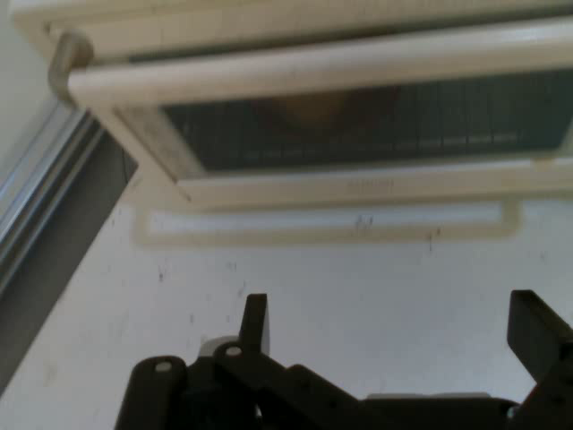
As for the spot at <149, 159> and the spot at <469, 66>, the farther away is the spot at <149, 159>.
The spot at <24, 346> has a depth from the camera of 24 in.
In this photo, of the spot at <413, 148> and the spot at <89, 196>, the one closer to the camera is the spot at <413, 148>.
